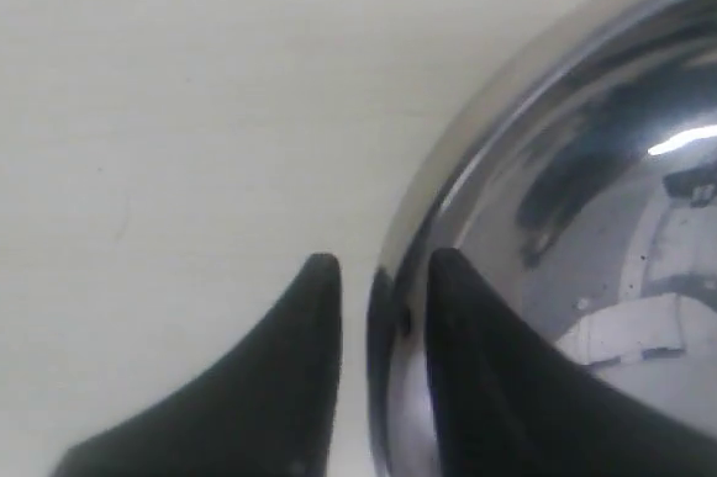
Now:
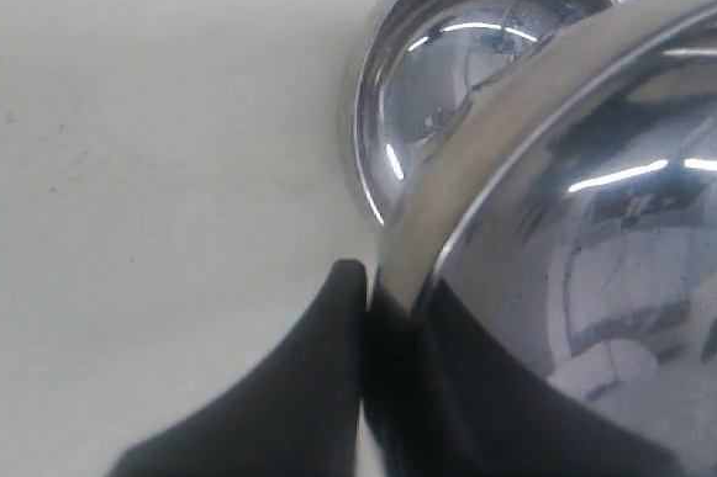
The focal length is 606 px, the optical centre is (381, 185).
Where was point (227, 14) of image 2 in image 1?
out of view
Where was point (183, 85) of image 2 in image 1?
out of view
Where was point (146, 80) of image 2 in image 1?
out of view
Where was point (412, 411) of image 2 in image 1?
on the gripper
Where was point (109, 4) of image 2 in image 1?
out of view
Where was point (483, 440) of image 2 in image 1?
on the gripper
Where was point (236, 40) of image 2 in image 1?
out of view
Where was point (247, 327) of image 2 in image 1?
out of view
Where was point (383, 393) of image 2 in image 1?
on the gripper
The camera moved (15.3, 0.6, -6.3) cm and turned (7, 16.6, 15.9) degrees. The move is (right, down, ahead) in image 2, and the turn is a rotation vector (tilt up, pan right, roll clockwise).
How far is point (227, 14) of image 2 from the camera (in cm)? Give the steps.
In image 1: out of view, so can't triangulate
Estimated depth: about 25.7 cm
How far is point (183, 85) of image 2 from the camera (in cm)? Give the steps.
In image 1: out of view, so can't triangulate
Estimated depth: about 25.2 cm
